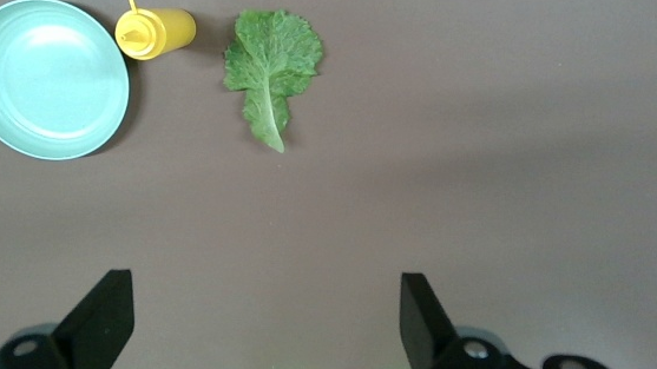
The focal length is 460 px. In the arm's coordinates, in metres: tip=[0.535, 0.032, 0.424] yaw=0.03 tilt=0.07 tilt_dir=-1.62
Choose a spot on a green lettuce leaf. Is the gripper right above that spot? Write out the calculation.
Green lettuce leaf: pixel (270, 66)
Going straight down, the gripper lands at: (291, 101)
Offset right in the picture: about -0.024 m
Offset up in the picture: about 0.046 m
Picture right, in the arm's axes = (cos(yaw), sin(yaw)) = (cos(0.03), sin(0.03)) = (1.000, 0.030)
Picture up, in the arm's axes = (-sin(yaw), cos(yaw)) = (-0.030, 1.000)
Move = offset right * picture right + offset up * picture up = -0.024 * (1.000, 0.030) + 0.046 * (-0.030, 1.000) = (-0.025, 0.045) m
Goal = tip + move = (0.535, 0.032) + (-0.025, 0.045) = (0.510, 0.077) m
Length of the move = sqrt((-0.025)^2 + 0.045^2) = 0.051 m
Lined up (within 0.02 m)? 0.051 >= 0.02, so no
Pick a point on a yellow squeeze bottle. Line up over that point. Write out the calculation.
Yellow squeeze bottle: pixel (157, 31)
Going straight down, the gripper lands at: (291, 101)
Offset right in the picture: about -0.119 m
Offset up in the picture: about 0.090 m
Picture right, in the arm's axes = (cos(yaw), sin(yaw)) = (cos(0.03), sin(0.03)) = (1.000, 0.030)
Picture up, in the arm's axes = (-sin(yaw), cos(yaw)) = (-0.030, 1.000)
Move = offset right * picture right + offset up * picture up = -0.119 * (1.000, 0.030) + 0.090 * (-0.030, 1.000) = (-0.122, 0.086) m
Goal = tip + move = (0.535, 0.032) + (-0.122, 0.086) = (0.413, 0.118) m
Length of the move = sqrt((-0.122)^2 + 0.086^2) = 0.149 m
Lined up before moving (within 0.02 m)? 0.149 >= 0.02, so no
